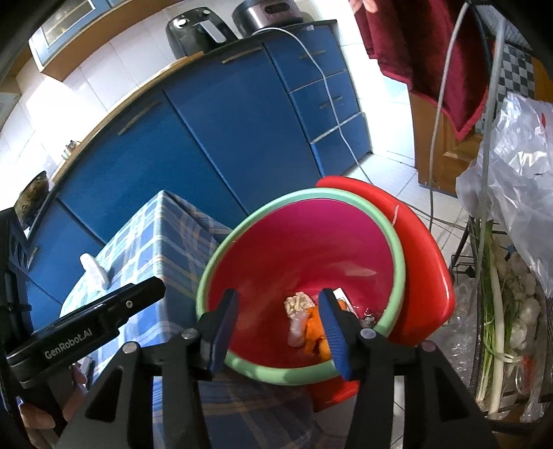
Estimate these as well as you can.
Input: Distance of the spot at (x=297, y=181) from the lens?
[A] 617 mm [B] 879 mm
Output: [B]
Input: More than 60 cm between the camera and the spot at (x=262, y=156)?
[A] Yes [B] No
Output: [A]
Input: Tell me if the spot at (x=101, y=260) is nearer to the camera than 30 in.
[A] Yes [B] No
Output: [A]
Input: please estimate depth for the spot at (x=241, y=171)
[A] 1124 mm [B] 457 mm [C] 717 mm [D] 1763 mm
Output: [C]
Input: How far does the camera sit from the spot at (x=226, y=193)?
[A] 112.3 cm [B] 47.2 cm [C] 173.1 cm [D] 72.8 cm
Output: [D]
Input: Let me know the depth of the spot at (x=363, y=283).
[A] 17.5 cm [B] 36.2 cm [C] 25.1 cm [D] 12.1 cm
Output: [B]
